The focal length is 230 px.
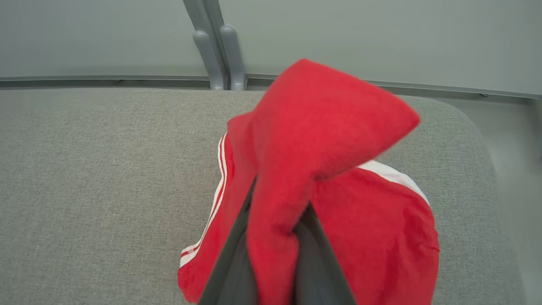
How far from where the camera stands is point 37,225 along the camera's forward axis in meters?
0.250

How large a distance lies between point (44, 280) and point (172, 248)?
0.464 feet

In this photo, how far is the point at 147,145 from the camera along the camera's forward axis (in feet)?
0.947

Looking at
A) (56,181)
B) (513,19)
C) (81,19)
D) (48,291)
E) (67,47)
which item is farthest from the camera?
(67,47)

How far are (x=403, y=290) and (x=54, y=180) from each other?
39.3 cm

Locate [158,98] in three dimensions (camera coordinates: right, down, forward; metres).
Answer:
(-0.158, -0.076, 0.328)

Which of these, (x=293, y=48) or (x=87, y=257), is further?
(x=293, y=48)

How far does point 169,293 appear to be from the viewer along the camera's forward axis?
0.739 ft

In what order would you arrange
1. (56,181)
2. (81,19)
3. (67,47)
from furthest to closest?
(67,47) → (81,19) → (56,181)

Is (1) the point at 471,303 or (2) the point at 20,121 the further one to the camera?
(2) the point at 20,121

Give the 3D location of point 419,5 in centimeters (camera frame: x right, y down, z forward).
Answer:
(27.9, -27.6, 43.4)

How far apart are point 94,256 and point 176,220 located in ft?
0.302

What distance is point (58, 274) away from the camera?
0.231 meters

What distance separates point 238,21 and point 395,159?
16.87 inches

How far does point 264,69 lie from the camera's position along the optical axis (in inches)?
25.18

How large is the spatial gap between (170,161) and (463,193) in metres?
0.347

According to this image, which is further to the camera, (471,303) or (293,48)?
(293,48)

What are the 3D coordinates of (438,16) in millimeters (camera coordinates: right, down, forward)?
(327, -265, 450)

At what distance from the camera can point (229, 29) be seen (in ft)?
1.705

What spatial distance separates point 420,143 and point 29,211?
47.4cm

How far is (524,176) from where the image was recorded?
602 mm

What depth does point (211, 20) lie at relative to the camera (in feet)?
1.660

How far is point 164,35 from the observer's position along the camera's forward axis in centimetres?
54.2
